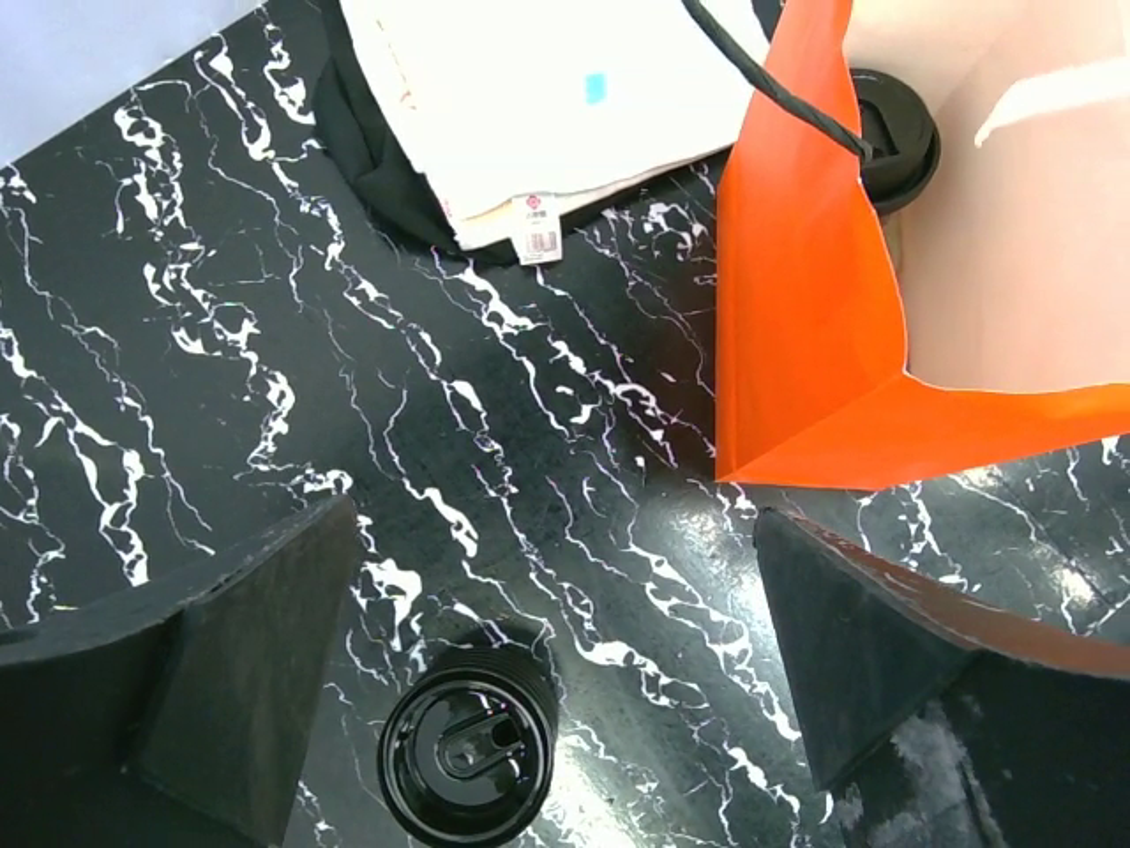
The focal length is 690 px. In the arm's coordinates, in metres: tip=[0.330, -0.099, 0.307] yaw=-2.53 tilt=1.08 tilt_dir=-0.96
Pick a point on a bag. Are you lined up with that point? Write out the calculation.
Bag: pixel (866, 378)
Where the gripper would land, going straight down: (567, 560)
Offset right in the picture ≈ 0.091 m
Offset up in the picture ≈ 0.048 m
Picture right, in the arm's axes = (cos(yaw), sin(yaw)) = (cos(-2.53), sin(-2.53)) = (-0.819, -0.574)
Picture up, in the arm's axes = (-sin(yaw), cos(yaw)) = (0.574, -0.819)
Move = offset right × picture right + offset up × picture up = 0.091 × (-0.819, -0.574) + 0.048 × (0.574, -0.819) = (-0.047, -0.092) m
New position = tip + move = (0.330, -0.099) + (-0.047, -0.092) = (0.283, -0.191) m
Distance to move = √((-0.047)² + (-0.092)²) = 0.103 m
Lined up (within 0.02 m)? 0.103 ≥ 0.02, so no
